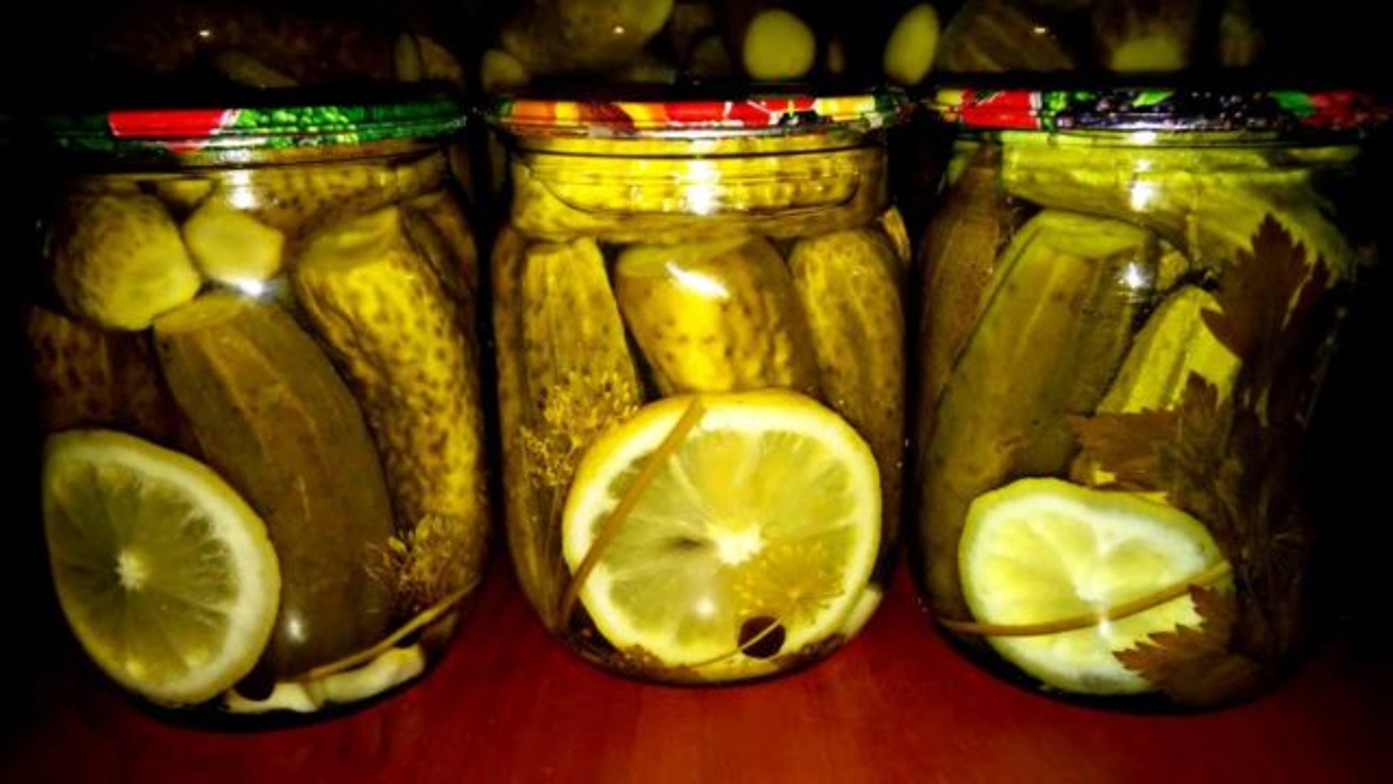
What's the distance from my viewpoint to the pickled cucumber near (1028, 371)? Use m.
about 0.247 m
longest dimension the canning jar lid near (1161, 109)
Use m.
about 0.083 m
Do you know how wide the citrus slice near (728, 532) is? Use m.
about 0.058 m
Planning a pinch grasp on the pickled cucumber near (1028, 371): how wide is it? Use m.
about 0.028 m
